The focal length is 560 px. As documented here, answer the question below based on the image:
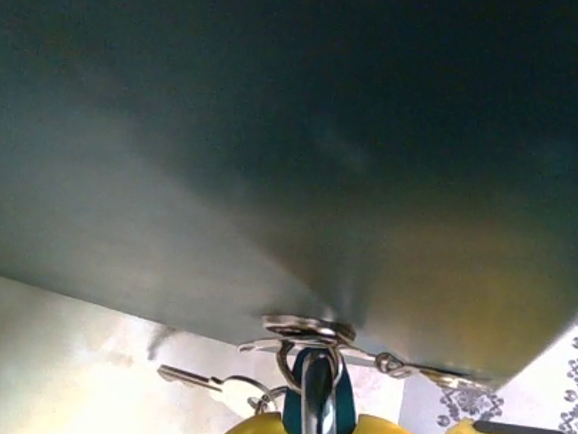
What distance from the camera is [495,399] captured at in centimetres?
62.6

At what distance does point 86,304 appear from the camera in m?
0.115

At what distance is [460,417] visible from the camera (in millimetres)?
636

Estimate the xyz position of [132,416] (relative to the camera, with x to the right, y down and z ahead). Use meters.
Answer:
(-0.038, 0.048, 0.135)

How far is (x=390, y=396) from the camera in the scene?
1.688 ft

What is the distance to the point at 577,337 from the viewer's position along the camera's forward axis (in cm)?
60.8

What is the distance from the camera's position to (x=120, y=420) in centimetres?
13.1

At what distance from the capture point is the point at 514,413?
2.029 feet

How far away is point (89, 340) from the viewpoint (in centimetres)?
11.7

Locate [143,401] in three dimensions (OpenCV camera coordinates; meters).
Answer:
(-0.036, 0.046, 0.138)

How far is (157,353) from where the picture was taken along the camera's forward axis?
14.2cm

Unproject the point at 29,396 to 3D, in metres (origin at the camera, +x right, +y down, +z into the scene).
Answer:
(-0.048, 0.033, 0.104)
